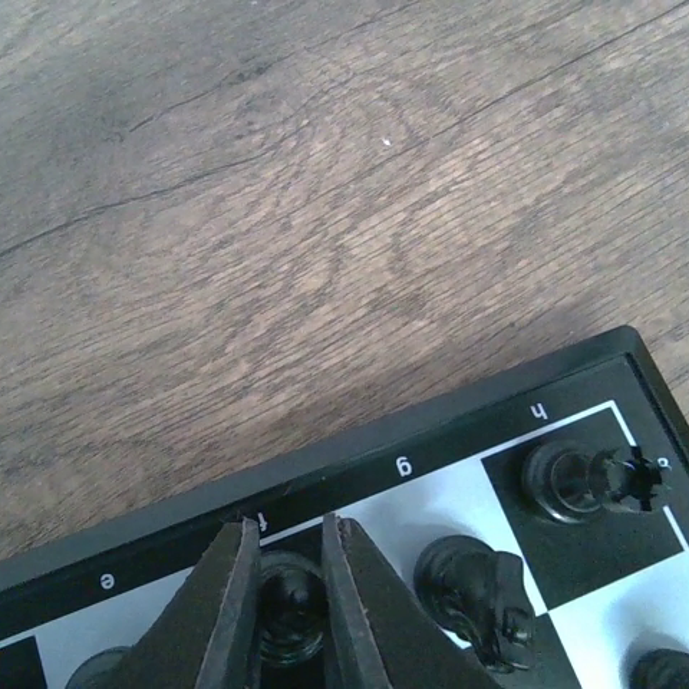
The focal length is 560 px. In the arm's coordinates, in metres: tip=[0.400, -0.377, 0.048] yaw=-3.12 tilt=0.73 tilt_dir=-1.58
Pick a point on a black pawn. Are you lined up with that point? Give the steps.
Black pawn: pixel (666, 668)
Going straight down, the gripper lands at: (290, 550)
Offset right in the picture ≈ 0.070 m
Offset up in the picture ≈ -0.023 m
Picture right, in the arm's axes = (cos(yaw), sin(yaw)) = (cos(-3.12), sin(-3.12)) = (-1.000, -0.022)
Picture up, in the arm's axes = (-sin(yaw), cos(yaw)) = (0.022, -1.000)
Move = offset right × picture right + offset up × picture up = 0.070 × (-1.000, -0.022) + (-0.023) × (0.022, -1.000) = (-0.071, 0.021) m
Goal = tip + move = (0.400, -0.377) + (-0.071, 0.021) = (0.329, -0.356) m
Length of the move = √((-0.071)² + 0.021²) = 0.074 m
Lined up (within 0.02 m)? 0.074 ≥ 0.02, so no
